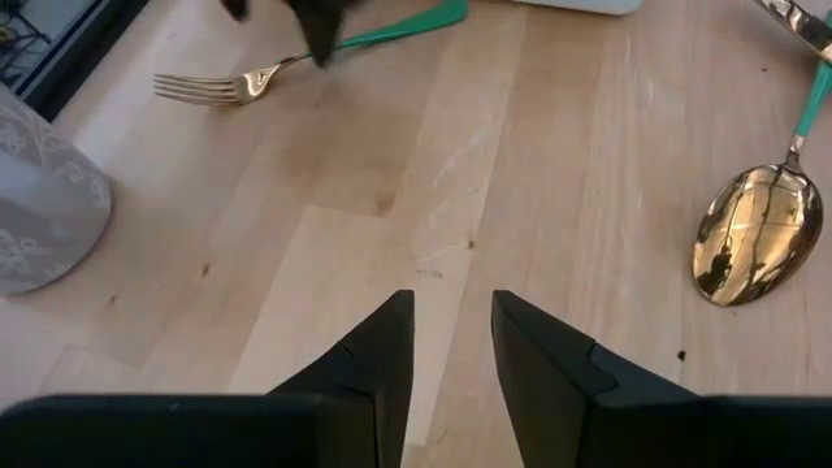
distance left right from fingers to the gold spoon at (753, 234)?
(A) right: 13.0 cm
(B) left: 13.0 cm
(A) right: 13.0 cm

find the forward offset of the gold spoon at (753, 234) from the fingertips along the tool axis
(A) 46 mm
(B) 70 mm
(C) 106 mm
(B) 70 mm

